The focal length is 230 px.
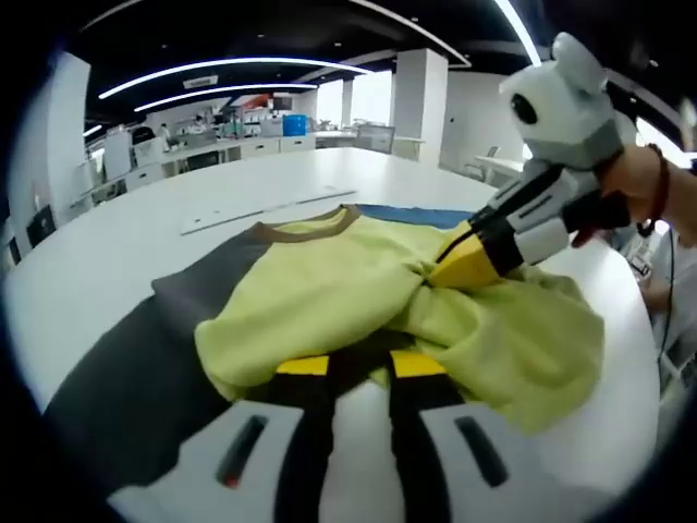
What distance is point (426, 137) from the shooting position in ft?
12.309

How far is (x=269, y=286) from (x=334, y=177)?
1.238ft

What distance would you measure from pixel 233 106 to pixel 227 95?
94.4 cm

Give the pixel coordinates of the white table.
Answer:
[98, 240]

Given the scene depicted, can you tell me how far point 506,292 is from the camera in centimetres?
12.5

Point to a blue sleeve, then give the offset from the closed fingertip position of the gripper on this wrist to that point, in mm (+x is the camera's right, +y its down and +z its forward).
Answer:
(419, 215), offset (91, -111, 190)

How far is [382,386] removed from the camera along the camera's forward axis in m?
0.109

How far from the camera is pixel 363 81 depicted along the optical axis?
15.819 ft

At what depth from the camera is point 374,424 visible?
0.297 ft

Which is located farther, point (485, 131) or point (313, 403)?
point (485, 131)

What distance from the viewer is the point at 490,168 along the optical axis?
1845 millimetres

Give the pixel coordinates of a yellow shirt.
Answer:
(327,283)

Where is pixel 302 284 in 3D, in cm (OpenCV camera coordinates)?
(-4.3, 2.1, 17.3)

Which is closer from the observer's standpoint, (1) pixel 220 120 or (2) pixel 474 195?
(2) pixel 474 195

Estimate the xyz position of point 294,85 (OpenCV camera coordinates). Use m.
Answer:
(-1.947, -5.320, 5.453)

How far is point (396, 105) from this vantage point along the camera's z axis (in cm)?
378.4

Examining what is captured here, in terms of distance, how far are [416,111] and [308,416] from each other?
456.2 centimetres

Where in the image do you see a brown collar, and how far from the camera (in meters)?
(308, 227), 0.256 meters

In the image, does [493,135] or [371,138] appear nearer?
[371,138]

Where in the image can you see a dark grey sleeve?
(142, 360)

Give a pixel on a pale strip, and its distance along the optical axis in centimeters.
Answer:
(267,210), 30.9 centimeters

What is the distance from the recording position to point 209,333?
0.334ft

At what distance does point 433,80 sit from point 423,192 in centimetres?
444.0
